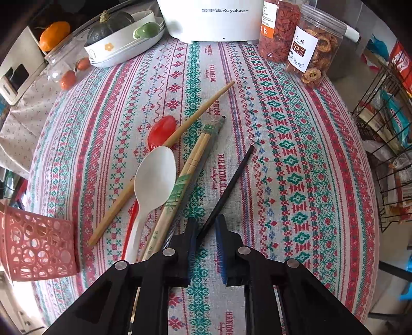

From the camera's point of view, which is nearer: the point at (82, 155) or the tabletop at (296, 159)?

the tabletop at (296, 159)

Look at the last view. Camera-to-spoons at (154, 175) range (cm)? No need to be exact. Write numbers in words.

thirteen centimetres

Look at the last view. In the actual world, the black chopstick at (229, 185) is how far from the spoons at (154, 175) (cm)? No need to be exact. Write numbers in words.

six centimetres

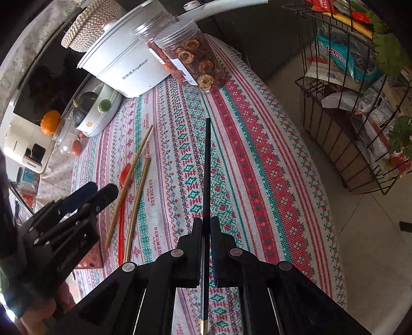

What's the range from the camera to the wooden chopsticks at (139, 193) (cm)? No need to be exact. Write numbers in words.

twenty-three centimetres

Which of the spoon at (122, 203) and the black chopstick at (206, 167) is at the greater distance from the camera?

the spoon

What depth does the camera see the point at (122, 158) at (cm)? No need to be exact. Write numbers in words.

twenty-eight centimetres

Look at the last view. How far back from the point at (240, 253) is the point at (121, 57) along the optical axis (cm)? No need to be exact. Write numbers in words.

eleven centimetres

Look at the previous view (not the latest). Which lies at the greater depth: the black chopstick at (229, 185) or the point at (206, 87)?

the point at (206, 87)

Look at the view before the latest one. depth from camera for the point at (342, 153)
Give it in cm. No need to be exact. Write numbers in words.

thirteen centimetres

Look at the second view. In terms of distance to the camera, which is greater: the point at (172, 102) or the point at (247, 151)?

the point at (172, 102)

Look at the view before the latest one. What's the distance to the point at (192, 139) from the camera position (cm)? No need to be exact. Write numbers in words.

fifteen centimetres

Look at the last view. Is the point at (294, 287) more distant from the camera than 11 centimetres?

no

